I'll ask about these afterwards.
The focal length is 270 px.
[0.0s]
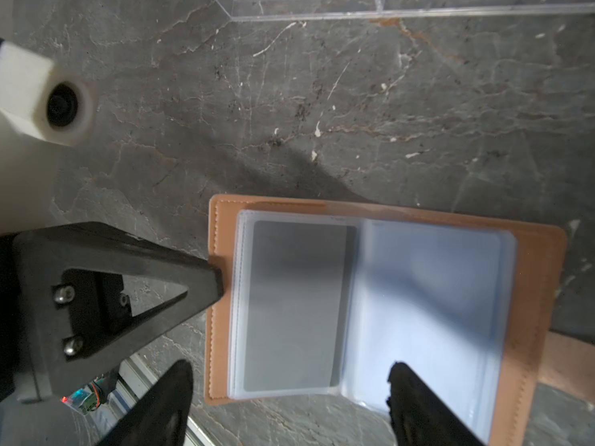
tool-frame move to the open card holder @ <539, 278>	right 100 mm; up 19 mm; forward 23 mm
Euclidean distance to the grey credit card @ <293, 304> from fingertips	36 mm
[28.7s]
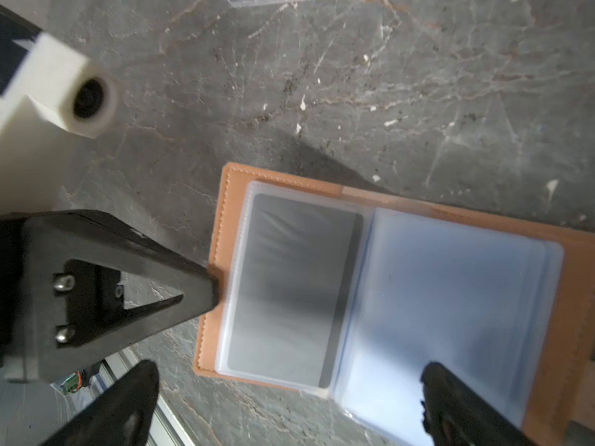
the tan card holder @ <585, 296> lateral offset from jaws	right 106 mm
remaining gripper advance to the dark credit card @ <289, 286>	38 mm
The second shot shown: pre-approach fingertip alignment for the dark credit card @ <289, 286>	left 0 mm; up 4 mm
